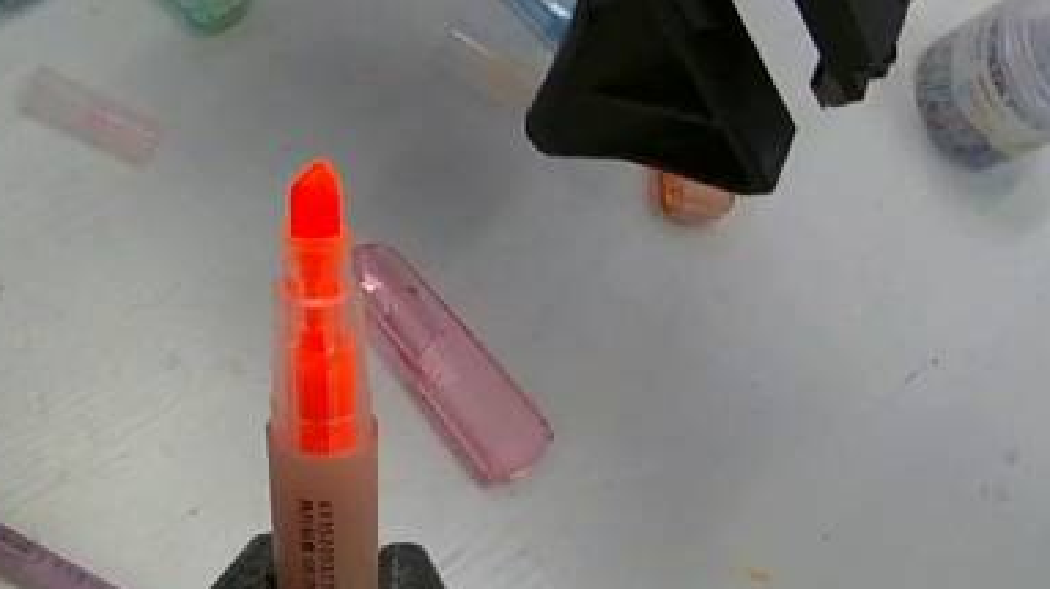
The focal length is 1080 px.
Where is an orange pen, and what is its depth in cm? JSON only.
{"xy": [324, 428], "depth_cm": 10.2}
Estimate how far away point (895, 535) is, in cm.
38.4
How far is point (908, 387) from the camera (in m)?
0.399
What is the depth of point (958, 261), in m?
0.419
